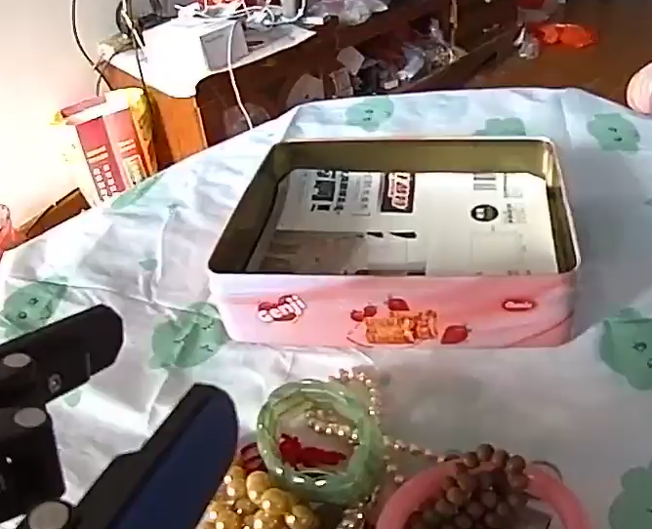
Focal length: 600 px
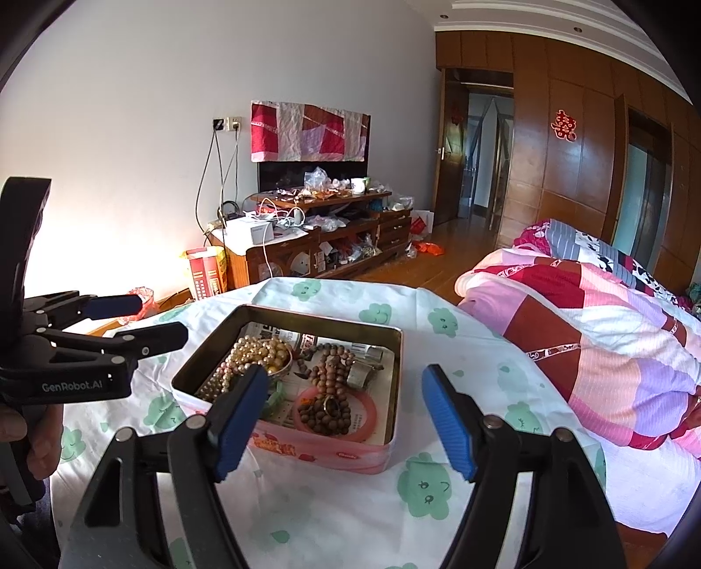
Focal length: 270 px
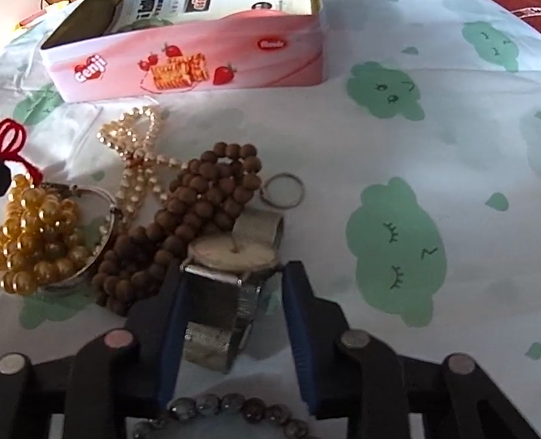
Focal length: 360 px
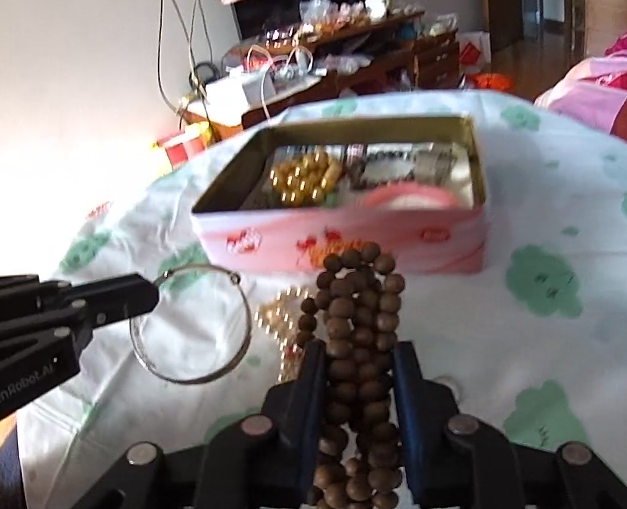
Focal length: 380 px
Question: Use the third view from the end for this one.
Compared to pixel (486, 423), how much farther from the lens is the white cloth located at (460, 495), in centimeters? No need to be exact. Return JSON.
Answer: {"answer_cm": 8}

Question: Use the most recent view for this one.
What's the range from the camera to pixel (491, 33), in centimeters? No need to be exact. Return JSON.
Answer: {"answer_cm": 251}

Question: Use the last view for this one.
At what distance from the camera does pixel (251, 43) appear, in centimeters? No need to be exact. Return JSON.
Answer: {"answer_cm": 138}

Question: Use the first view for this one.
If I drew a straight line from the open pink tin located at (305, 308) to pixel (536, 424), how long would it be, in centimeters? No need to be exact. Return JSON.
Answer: {"answer_cm": 13}

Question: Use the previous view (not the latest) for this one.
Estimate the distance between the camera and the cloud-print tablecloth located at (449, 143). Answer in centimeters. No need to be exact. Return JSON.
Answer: {"answer_cm": 17}

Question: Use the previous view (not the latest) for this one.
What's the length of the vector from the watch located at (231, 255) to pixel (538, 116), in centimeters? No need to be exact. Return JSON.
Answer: {"answer_cm": 20}

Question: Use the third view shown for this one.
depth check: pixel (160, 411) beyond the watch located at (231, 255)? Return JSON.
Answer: {"answer": false}

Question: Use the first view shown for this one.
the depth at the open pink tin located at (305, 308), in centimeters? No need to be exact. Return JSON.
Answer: {"answer_cm": 31}

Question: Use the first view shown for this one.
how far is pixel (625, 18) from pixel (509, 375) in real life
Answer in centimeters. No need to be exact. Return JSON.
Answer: {"answer_cm": 288}

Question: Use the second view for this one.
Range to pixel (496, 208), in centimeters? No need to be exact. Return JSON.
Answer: {"answer_cm": 366}

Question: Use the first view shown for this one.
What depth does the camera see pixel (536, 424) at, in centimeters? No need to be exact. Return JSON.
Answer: {"answer_cm": 26}

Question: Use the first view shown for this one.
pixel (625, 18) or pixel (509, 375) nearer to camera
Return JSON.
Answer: {"answer": "pixel (509, 375)"}

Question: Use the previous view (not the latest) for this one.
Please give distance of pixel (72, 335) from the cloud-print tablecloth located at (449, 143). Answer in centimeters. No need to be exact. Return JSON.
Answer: {"answer_cm": 20}

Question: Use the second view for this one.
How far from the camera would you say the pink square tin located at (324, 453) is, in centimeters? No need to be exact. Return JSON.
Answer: {"answer_cm": 18}

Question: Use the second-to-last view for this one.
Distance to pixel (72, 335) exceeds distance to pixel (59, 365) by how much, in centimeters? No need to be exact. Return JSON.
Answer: {"answer_cm": 6}

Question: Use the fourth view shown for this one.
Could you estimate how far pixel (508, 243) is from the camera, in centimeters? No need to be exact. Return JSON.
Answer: {"answer_cm": 23}

